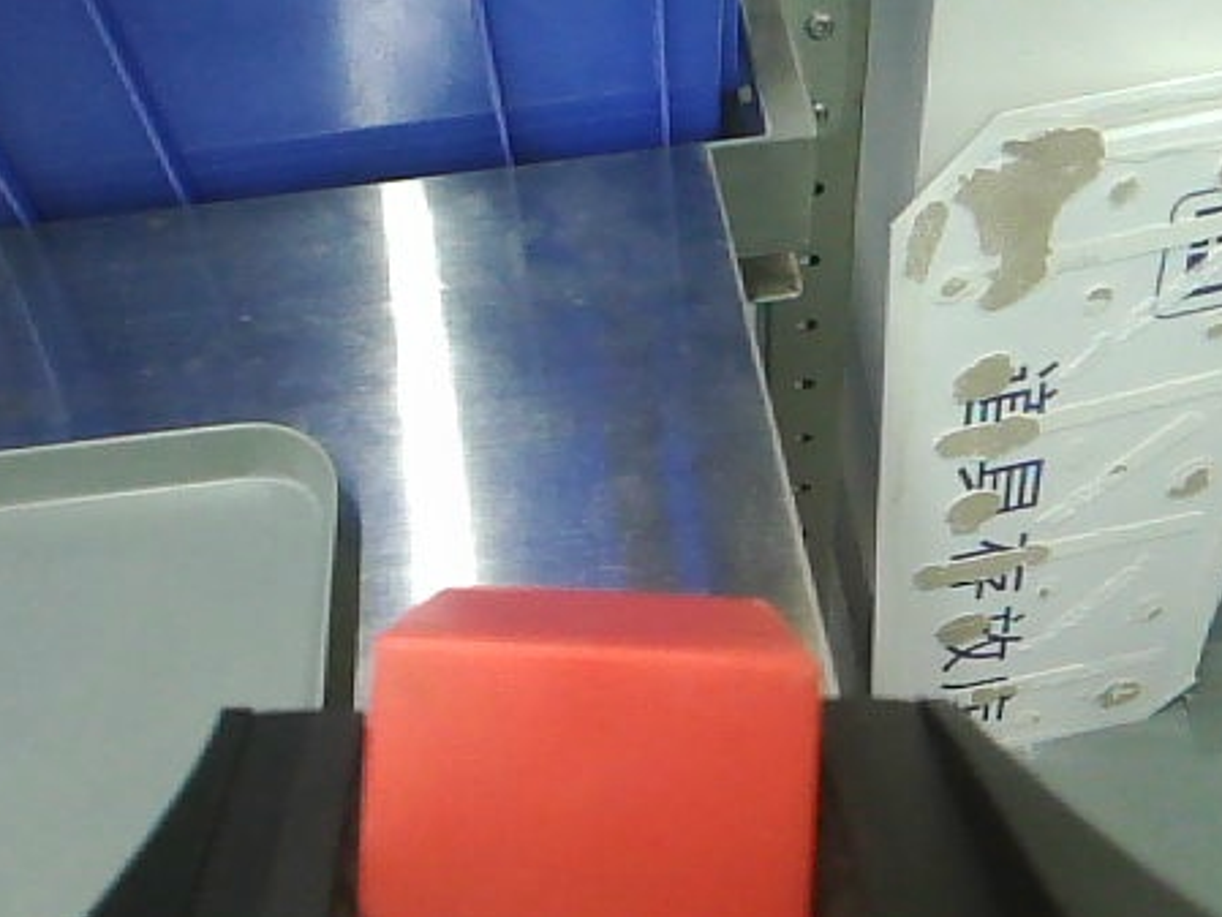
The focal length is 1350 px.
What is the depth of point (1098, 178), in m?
0.800
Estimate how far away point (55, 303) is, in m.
0.502
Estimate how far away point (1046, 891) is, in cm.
8.3
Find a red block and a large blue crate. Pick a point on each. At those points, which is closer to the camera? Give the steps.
Red block: pixel (591, 763), depth: about 9.8 cm
Large blue crate: pixel (235, 12), depth: about 48.4 cm
Depths: 9.8 < 48.4
Closer: red block
